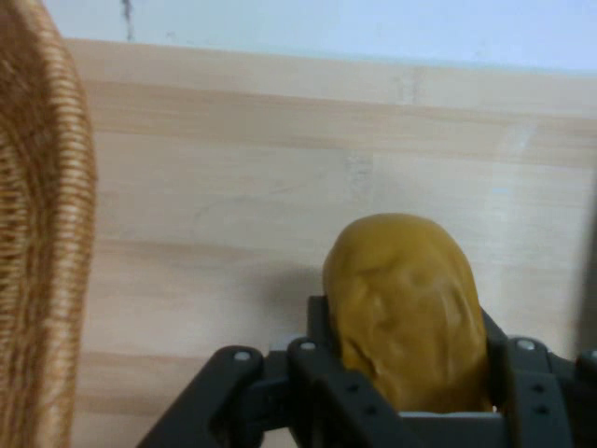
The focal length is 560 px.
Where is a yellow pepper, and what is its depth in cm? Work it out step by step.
Position in the image: (405, 310)
Edge pixels: (336, 331), (478, 303)
Apparent size = sqrt((478 - 336)^2 + (331 - 303)^2) = 145 px
Actual size ≈ 3.8 cm
Depth = focal length * actual size / apparent size = 560 * 3.8 / 145 = 14.7 cm
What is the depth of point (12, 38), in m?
0.20
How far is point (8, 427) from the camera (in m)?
0.22
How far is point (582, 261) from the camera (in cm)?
25.8
